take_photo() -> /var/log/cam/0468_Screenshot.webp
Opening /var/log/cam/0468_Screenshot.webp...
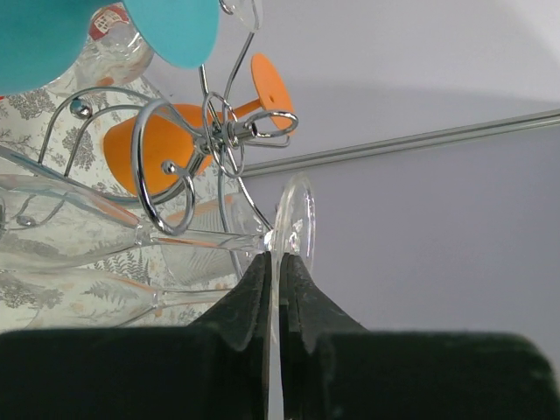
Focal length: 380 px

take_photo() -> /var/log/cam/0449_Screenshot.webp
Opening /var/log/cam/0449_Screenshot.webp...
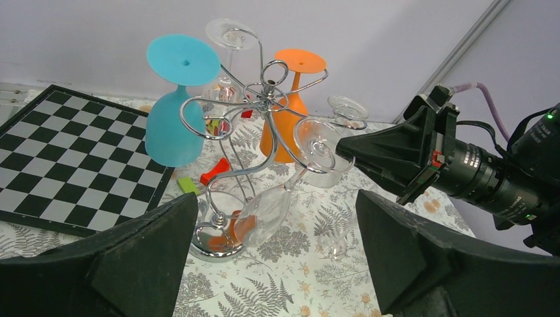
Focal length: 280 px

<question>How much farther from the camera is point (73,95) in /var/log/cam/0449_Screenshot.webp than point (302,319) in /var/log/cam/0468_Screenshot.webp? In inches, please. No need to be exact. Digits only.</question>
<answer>21</answer>
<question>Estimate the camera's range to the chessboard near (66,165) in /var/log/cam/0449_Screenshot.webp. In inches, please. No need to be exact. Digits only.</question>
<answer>20</answer>
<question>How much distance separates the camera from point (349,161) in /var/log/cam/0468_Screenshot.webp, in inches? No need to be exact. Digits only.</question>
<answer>41</answer>
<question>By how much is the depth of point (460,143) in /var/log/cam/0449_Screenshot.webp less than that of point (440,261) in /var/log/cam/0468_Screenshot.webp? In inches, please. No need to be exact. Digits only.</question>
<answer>24</answer>
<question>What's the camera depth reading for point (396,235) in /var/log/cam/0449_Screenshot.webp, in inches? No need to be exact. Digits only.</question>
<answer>4</answer>
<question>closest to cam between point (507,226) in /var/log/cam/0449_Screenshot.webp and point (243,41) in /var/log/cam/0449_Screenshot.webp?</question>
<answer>point (507,226) in /var/log/cam/0449_Screenshot.webp</answer>
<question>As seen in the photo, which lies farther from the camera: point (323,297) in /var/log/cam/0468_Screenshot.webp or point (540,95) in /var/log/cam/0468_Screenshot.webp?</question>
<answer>point (540,95) in /var/log/cam/0468_Screenshot.webp</answer>
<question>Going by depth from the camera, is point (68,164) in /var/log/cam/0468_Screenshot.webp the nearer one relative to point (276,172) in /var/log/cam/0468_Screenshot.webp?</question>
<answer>Yes</answer>
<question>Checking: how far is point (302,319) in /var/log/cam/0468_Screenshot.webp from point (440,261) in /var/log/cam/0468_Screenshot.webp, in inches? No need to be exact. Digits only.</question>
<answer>35</answer>
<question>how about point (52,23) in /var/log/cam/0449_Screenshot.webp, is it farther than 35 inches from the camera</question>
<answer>No</answer>
